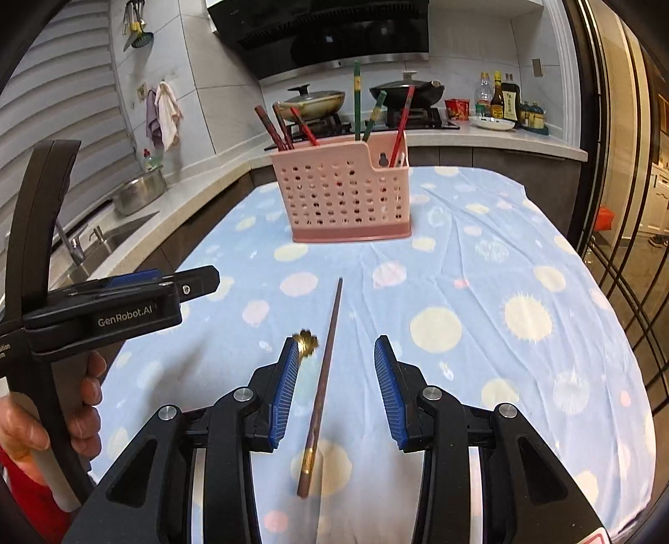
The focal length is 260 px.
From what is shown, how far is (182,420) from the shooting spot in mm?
63

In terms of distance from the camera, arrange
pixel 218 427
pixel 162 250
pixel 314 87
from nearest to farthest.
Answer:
pixel 218 427
pixel 162 250
pixel 314 87

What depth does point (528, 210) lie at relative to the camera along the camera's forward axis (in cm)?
37.6

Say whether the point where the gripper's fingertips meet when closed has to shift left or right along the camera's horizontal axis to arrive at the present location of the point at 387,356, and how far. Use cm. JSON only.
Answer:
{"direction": "right", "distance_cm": 2.0}

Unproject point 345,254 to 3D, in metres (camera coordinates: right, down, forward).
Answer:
(0.013, -0.037, 0.355)

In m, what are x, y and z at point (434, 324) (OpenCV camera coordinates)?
(0.097, 0.042, 0.241)

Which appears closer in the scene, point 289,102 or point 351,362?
point 351,362

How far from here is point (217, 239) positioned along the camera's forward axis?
1.552 ft

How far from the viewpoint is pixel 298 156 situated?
0.308 metres

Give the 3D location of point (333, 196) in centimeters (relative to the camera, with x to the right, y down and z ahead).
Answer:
(-0.4, -11.6, 34.0)

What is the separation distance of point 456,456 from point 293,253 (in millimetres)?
354

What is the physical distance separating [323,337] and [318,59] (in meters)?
1.342

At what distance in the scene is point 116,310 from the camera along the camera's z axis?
0.083 metres

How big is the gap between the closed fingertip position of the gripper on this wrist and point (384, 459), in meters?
0.102

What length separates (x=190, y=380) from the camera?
233 millimetres

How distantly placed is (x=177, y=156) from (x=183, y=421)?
3.876 ft

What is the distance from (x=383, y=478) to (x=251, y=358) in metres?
0.170

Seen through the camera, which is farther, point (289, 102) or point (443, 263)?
point (289, 102)

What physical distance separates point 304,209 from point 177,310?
0.943 feet

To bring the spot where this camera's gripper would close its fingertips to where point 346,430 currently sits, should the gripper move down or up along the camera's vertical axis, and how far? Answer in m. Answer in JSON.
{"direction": "down", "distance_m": 0.079}

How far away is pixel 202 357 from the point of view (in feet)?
0.841

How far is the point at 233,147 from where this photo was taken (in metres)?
0.961

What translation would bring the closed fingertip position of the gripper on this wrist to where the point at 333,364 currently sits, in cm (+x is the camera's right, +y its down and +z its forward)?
(-0.4, 3.9, 9.9)

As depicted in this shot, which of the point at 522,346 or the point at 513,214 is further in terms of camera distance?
the point at 513,214

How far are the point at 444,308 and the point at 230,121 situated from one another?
1148mm

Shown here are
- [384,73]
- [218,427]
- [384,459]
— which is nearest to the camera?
[218,427]

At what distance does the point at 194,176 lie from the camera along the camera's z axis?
2.953 ft
